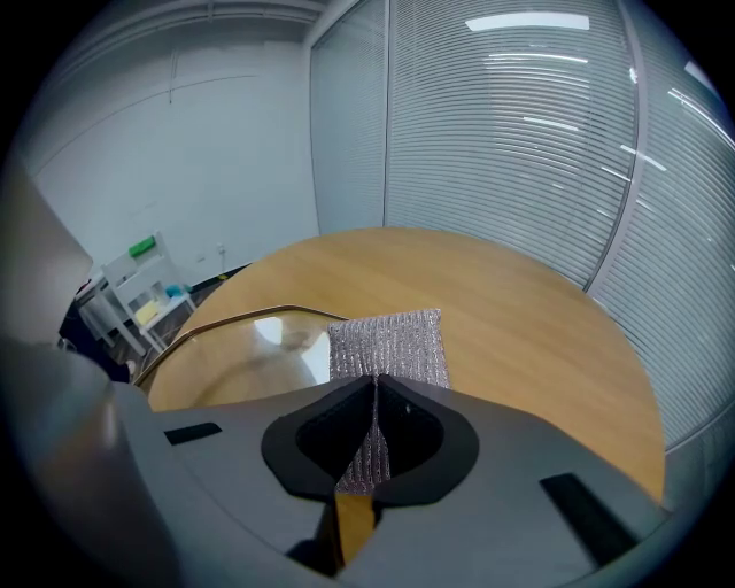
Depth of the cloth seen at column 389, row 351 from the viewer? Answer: 12.1 centimetres
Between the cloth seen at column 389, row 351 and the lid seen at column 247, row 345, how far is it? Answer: 20.5 centimetres
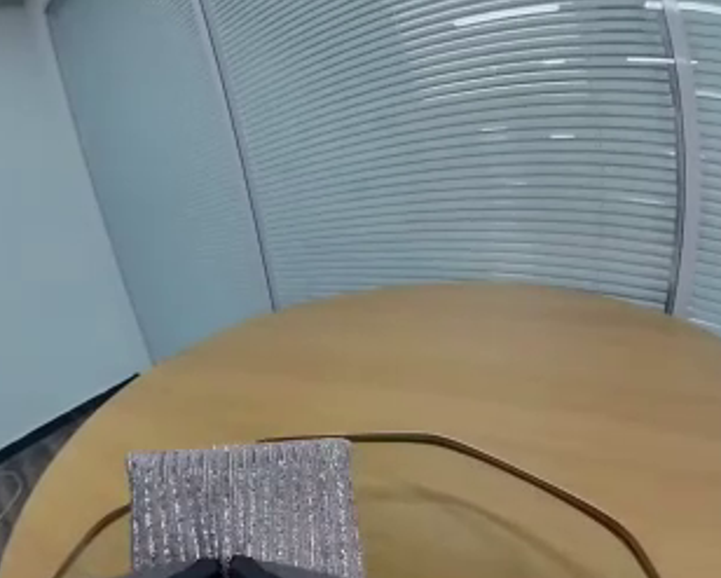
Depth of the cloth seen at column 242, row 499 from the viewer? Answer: 10.4 centimetres
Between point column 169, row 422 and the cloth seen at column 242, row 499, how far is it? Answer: 31.9 centimetres
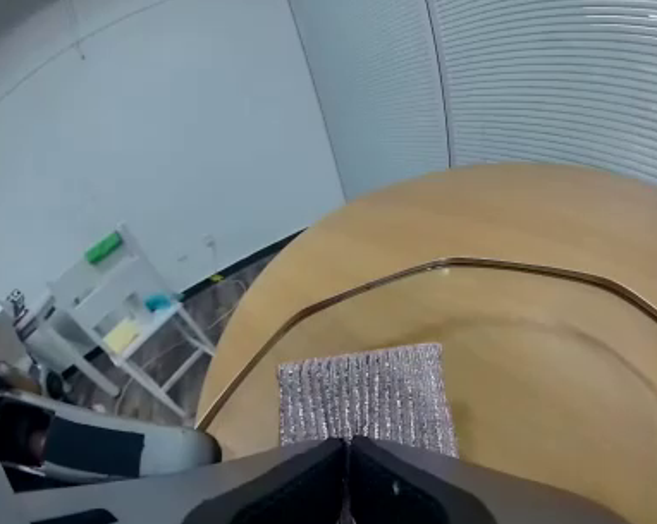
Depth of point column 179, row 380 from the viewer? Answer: 129.3 centimetres
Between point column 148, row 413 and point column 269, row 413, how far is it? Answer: 153.3 centimetres
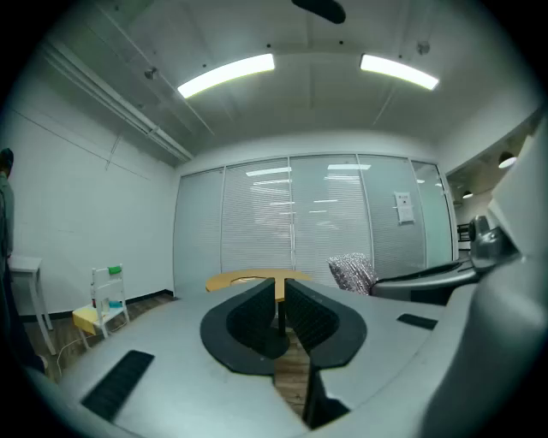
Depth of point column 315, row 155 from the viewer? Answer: 188.3 centimetres
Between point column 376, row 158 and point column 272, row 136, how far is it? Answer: 181.5 centimetres
